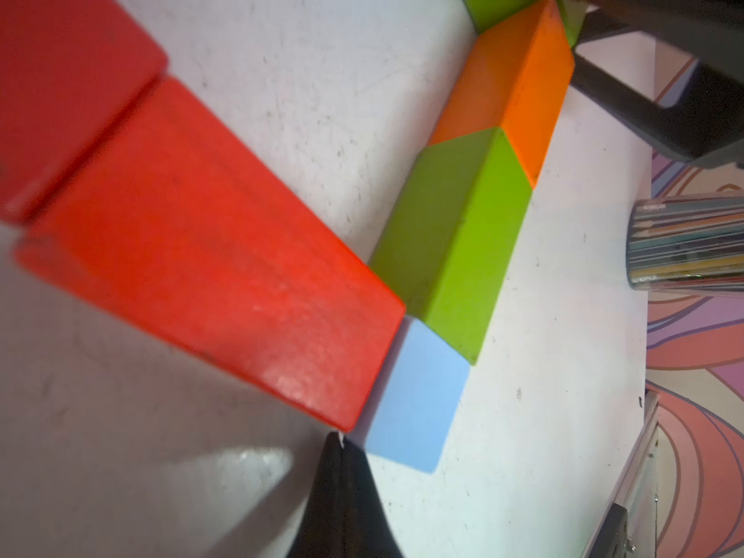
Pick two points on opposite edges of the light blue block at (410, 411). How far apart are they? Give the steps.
True size ≈ 3.0 cm
Opposite edges: (388, 459), (444, 341)
Size in the image = √((444 − 388)² + (459 − 341)²) = 131 px
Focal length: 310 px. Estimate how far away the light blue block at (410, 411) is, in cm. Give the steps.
Distance = focal length × true size ÷ size in the image = 310 × 3.0 ÷ 131 = 7.1 cm
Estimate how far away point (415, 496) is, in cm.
12.3
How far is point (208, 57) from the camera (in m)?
0.063
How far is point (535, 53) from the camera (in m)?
0.104
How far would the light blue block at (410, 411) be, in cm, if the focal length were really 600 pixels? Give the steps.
Distance = focal length × true size ÷ size in the image = 600 × 3.0 ÷ 131 = 13.7 cm
